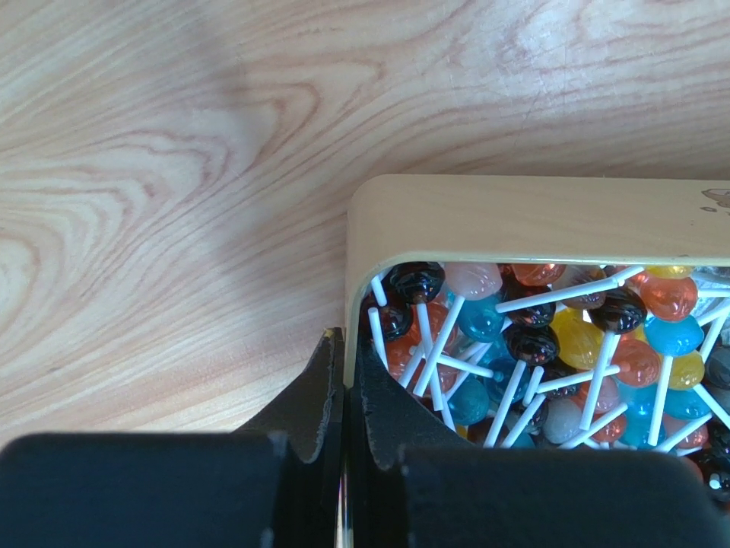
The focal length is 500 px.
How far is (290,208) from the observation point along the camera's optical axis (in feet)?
0.488

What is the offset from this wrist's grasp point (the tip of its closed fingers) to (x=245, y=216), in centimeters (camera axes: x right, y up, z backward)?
(-3.1, 3.8, 0.0)

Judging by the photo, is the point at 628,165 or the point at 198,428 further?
the point at 198,428

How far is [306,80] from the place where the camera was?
13.1cm

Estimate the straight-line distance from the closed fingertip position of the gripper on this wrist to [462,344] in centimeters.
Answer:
3.6

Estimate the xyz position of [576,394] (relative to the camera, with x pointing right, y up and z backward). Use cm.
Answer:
(6.8, -3.9, -15.9)

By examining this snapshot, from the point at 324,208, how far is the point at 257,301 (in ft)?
0.131

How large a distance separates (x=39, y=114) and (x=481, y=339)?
140 millimetres

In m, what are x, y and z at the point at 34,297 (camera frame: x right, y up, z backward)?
(-0.109, -0.008, -0.159)

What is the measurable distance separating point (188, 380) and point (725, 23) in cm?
19.6

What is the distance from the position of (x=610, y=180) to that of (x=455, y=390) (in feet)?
0.252

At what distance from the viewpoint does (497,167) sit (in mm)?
146

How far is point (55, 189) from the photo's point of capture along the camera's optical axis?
142 mm

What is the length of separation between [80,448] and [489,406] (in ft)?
0.474

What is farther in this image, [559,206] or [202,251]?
[202,251]

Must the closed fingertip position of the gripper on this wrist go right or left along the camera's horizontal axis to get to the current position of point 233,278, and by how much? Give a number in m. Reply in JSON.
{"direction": "left", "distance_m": 0.038}

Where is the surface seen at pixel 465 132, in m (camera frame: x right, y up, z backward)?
(0.028, 0.040, -0.141)

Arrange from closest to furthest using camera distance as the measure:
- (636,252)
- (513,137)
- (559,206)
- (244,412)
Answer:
(636,252)
(559,206)
(513,137)
(244,412)

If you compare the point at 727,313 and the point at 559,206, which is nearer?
the point at 559,206

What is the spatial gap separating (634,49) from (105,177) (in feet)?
0.493

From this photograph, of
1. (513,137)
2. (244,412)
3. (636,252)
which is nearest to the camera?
(636,252)

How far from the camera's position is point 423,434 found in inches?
3.01

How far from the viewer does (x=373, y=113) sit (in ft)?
0.448

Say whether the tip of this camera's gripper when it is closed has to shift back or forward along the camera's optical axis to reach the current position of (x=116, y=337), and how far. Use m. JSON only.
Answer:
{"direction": "forward", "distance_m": 0.019}

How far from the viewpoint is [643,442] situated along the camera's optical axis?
6.35 inches

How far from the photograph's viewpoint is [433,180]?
0.453 feet

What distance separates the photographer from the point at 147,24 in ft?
0.403
